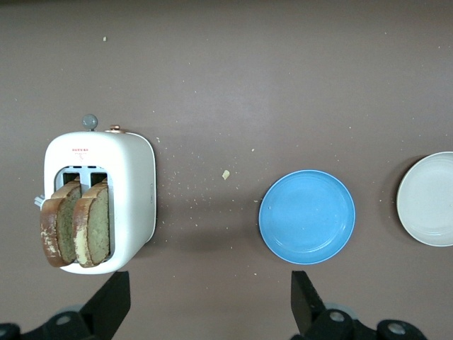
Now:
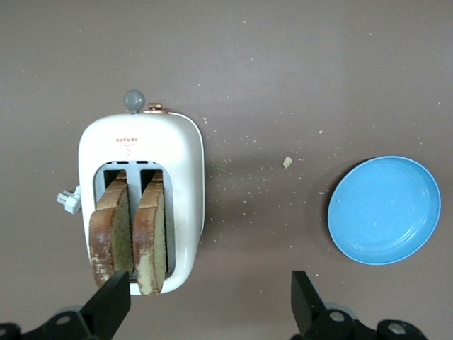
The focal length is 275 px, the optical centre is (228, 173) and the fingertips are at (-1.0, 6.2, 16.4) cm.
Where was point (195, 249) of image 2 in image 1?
[136, 240]
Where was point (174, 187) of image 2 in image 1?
[115, 186]
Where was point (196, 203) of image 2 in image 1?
[135, 200]
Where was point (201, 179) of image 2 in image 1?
[150, 186]
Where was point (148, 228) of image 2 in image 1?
[84, 211]
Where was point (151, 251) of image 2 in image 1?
[85, 228]
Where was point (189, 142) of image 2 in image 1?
[130, 152]
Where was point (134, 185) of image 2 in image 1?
[86, 185]
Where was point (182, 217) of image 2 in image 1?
[121, 210]
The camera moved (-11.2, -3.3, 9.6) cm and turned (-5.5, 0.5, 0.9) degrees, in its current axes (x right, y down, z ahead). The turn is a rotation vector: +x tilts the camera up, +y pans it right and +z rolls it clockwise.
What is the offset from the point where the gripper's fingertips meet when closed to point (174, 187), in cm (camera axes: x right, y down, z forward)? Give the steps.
In image 1: (115, 186)
Lens distortion: small
Without the rotation = (115, 186) rotated by (5.5, -0.5, -0.9) degrees = (112, 161)
Parallax in x = 112 - 174 = -62 px
Pixels from centre = 112 - 228 = -116 px
Depth = (focal length * move right - pixels from centre * move ahead) / parallax = (275 * (-11.2) - (-116) * 9.6) / (-62) = (-3080 - (-1113.6)) / (-62) = -1966.4 / (-62) = 31.7 cm
Right of the camera = (x - centre x) * depth / focal length = (174 - 228) * 31.7 / 275 = -6.2 cm
Down from the camera = (y - centre y) * depth / focal length = (187 - 173) * 31.7 / 275 = 1.6 cm
Offset = (right, down, depth) - fingertips = (-6.2, 1.6, 31.7) - (-1.0, 6.2, 16.4) = (-5.2, -4.6, 15.3) cm
Between the fingers? no
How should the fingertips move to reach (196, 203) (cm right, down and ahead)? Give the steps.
In image 1: (135, 200)
Lens distortion: small
Without the rotation = (135, 200) rotated by (5.5, -0.5, -0.9) degrees = (133, 175)
Parallax in x = 133 - 196 = -63 px
Pixels from centre = 133 - 228 = -95 px
Depth = (focal length * move right - pixels from centre * move ahead) / parallax = (275 * (-11.2) - (-95) * 9.6) / (-63) = (-3080 - (-912)) / (-63) = -2168 / (-63) = 34.4 cm
Right of the camera = (x - centre x) * depth / focal length = (196 - 228) * 34.4 / 275 = -4.0 cm
Down from the camera = (y - centre y) * depth / focal length = (203 - 173) * 34.4 / 275 = 3.8 cm
Offset = (right, down, depth) - fingertips = (-4.0, 3.8, 34.4) - (-1.0, 6.2, 16.4) = (-3.0, -2.4, 18.0) cm
Between the fingers? no
